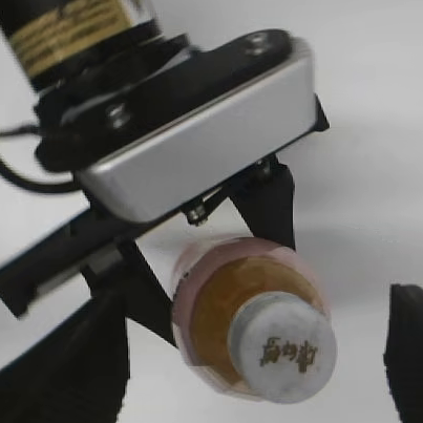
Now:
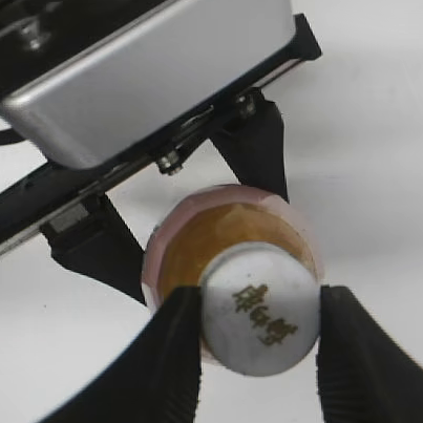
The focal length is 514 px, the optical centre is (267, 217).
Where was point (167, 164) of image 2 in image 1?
[195, 216]
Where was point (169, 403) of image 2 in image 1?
on the gripper
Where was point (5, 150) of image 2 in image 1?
[34, 194]
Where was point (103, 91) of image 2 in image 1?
[167, 162]
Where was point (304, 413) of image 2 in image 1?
out of view
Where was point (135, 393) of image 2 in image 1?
on the gripper
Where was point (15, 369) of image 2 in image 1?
hidden
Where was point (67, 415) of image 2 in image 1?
on the gripper
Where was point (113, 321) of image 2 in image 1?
hidden
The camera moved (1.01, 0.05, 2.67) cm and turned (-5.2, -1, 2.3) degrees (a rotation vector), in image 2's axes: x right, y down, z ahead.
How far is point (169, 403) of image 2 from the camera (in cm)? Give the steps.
Match in image 1: it moves with the camera, so can't triangulate
Estimated depth ~ 8.3 cm
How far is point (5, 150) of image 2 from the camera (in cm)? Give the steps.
Match in image 1: (34, 194)
Lens distortion: small
Corrected for the turn = (34, 194) rotated by (5.2, 1, -2.3) degrees = (41, 157)
Parallax in x = 41 - 5 = 36 px
Pixels from centre = 41 - 267 = -226 px
Depth = (focal length * move right - pixels from centre * move ahead) / parallax = (514 * 1.01 - (-226) * 2.67) / 36 = (519.14 - (-603.42)) / 36 = 1122.56 / 36 = 31.2 cm
